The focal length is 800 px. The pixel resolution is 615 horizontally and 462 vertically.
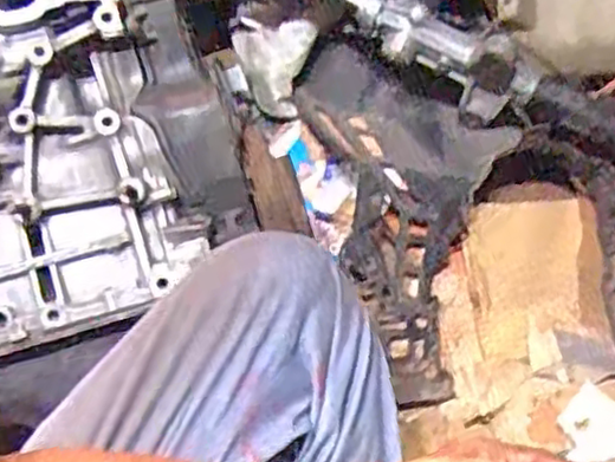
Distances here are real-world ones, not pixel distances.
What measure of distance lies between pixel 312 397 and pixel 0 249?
0.334 m

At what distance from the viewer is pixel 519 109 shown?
0.938m

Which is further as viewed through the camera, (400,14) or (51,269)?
(400,14)

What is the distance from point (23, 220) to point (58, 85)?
0.402ft

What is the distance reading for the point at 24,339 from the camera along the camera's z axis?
706 millimetres

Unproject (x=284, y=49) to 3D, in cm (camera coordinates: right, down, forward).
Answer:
(-2.9, -23.4, 102.4)

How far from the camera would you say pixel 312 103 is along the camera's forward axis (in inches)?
41.11

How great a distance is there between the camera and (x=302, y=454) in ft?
1.742

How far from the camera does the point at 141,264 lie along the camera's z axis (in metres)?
0.710

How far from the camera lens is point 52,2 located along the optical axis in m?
0.709

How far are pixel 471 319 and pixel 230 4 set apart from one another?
494 millimetres

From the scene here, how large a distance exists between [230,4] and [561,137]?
446mm

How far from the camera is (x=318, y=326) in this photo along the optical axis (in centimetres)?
53.4

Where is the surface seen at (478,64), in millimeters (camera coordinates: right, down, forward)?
(202, -196, 921)

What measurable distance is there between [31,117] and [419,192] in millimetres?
434

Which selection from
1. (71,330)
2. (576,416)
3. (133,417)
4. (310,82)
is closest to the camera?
(133,417)

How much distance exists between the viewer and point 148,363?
0.498m

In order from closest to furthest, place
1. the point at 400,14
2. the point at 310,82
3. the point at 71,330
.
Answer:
the point at 71,330, the point at 400,14, the point at 310,82

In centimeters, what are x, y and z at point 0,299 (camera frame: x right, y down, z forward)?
(-26.2, 5.9, 71.2)

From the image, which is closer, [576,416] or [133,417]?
[133,417]

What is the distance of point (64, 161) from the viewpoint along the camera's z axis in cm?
73.4

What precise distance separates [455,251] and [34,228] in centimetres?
46.3

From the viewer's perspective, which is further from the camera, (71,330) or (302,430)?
(71,330)
